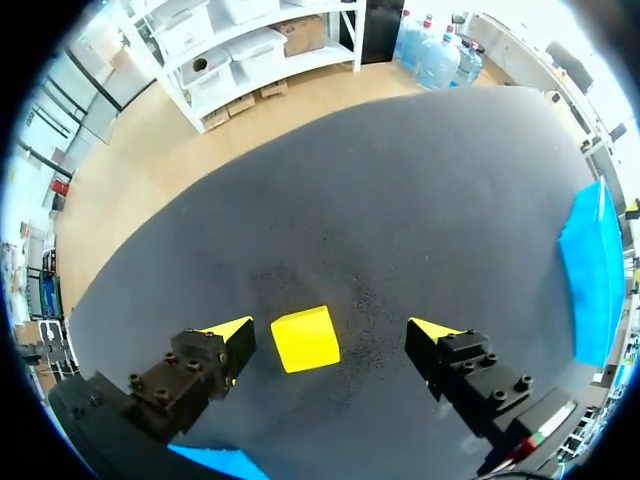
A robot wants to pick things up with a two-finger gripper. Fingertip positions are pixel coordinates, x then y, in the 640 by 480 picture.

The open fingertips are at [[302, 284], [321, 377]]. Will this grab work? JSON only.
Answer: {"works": true}

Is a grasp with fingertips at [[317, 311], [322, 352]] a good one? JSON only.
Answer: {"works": false, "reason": "too_narrow"}

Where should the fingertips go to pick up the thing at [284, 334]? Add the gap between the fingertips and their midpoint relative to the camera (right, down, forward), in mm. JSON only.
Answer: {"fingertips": [[269, 342], [352, 323]], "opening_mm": 54, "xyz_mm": [-12, 55, 120]}

